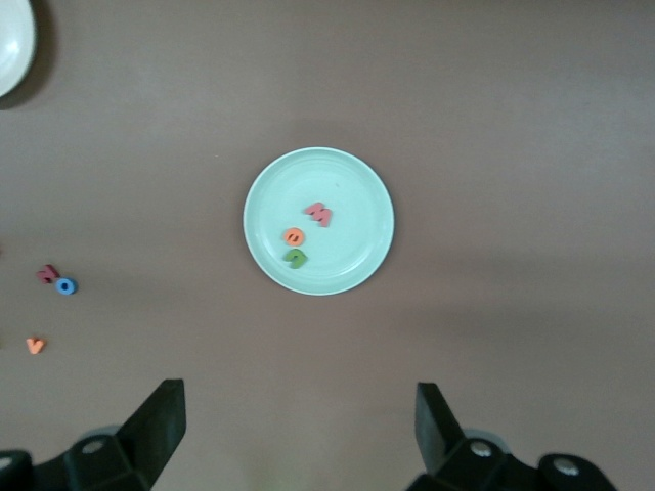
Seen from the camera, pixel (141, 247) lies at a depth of 56.6 cm.
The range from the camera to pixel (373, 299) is 57.0 cm.
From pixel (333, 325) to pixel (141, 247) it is 29.8 cm.
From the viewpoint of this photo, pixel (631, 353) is 57.3 cm away.
